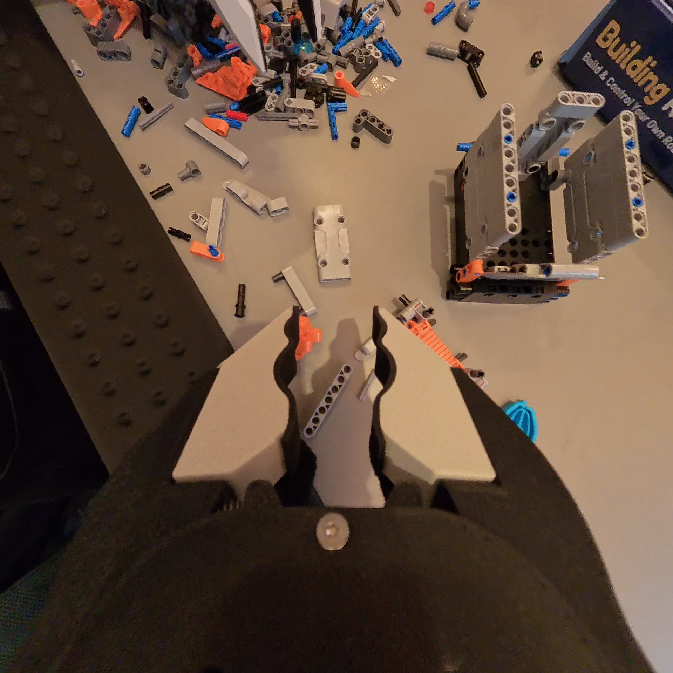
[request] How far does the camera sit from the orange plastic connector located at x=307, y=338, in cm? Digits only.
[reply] 18.8
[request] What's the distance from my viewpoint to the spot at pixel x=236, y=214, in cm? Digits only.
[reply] 21.3
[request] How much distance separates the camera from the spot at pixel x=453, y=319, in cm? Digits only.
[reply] 20.8
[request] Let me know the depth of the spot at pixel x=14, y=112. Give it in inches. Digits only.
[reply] 7.7
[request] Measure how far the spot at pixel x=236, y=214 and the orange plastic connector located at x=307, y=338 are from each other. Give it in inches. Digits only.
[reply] 4.4
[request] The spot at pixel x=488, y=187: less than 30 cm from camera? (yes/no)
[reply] Yes
